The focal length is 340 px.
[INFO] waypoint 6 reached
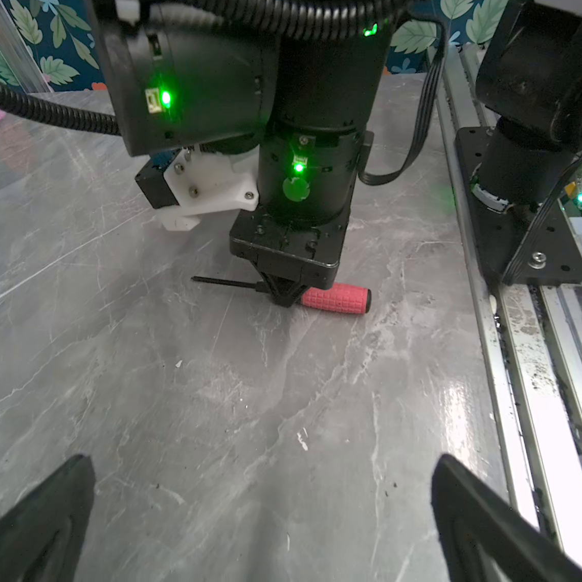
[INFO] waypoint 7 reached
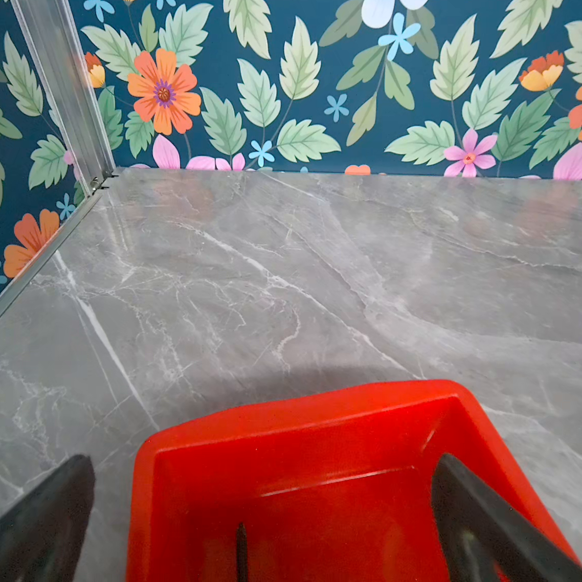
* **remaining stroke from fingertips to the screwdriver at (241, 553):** 0.021 metres
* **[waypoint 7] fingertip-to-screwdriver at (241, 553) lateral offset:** Left: 0.012 metres
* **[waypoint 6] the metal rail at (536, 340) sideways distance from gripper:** Right: 0.199 metres
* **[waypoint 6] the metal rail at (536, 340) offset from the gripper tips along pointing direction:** 0.145 metres
